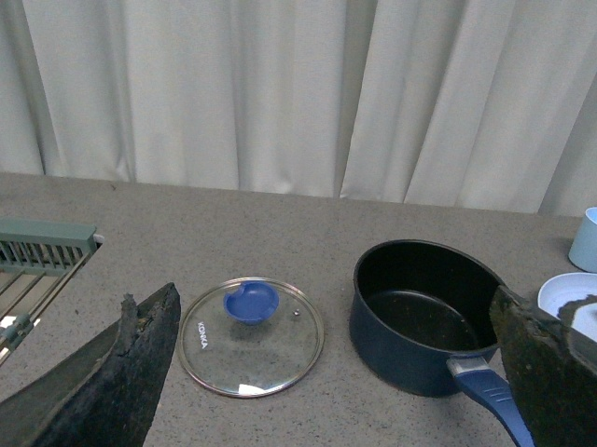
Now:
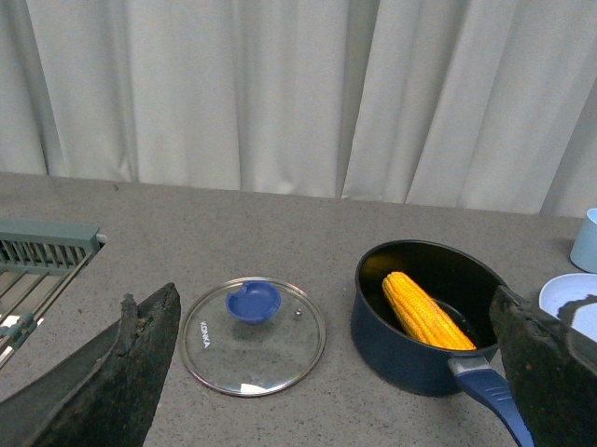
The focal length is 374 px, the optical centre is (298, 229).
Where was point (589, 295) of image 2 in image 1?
[588, 295]
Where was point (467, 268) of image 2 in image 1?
[466, 268]
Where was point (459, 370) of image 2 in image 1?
[458, 370]
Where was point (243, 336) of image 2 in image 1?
[241, 337]
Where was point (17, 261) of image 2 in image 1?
[13, 261]
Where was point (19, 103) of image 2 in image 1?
[15, 103]
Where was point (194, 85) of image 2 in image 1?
[191, 84]
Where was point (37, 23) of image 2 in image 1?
[33, 22]
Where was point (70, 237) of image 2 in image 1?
[67, 237]
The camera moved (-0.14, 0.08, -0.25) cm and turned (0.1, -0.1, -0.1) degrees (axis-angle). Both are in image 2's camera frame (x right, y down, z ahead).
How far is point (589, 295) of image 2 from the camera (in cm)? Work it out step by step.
In image 1: (588, 295)
Lens distortion: small
Without the rotation = (588, 295) rotated by (-0.1, 0.1, 0.1) degrees = (589, 296)
Shift in y = 296 − 295 = 1 px, too small to triangulate
Estimated depth ≈ 52.4 cm
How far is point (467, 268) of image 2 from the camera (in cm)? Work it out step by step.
In image 1: (466, 268)
Lens distortion: small
Without the rotation = (466, 268) rotated by (-0.1, 0.1, 0.1) degrees = (467, 269)
Shift in y = 269 − 268 = 1 px, too small to triangulate
Estimated depth ≈ 44.5 cm
